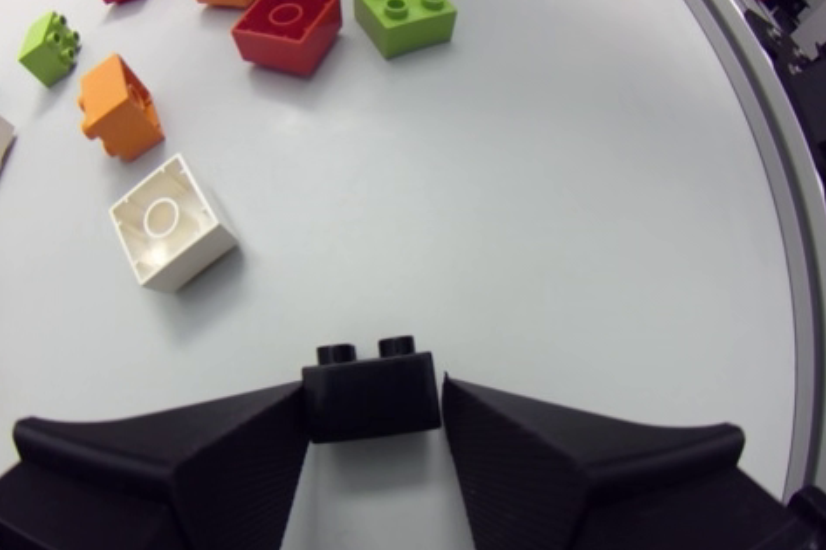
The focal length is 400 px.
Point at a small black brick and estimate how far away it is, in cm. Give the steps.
Location: (371, 386)
Edges: (365, 360), (375, 437)
Apparent span = √((375 - 365)² + (437 - 360)²) = 78 px
Actual span ≈ 2.1 cm
Depth = focal length × actual span / apparent span = 400 × 2.1 / 78 = 10.8 cm
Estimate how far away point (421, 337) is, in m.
0.124
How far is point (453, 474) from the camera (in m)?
0.115
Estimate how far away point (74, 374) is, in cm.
12.0
